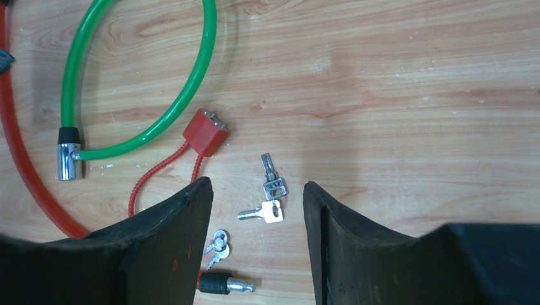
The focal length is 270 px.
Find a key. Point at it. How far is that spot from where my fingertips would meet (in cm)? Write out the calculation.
Where the fingertips would meet: at (256, 184), depth: about 14.9 cm
Key: at (269, 212), depth: about 23.4 cm
Forward = object depth - fingertip depth = 23.4 - 14.9 = 8.5 cm
Right of the fingertips: about 0.8 cm
Down from the fingertips: about 3.5 cm
Distance = sqrt(forward^2 + right^2 + down^2) = sqrt(8.5^2 + 0.8^2 + 3.5^2) = 9.2 cm
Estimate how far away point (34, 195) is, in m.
0.32
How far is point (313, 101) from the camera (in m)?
0.23
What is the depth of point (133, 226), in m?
0.08
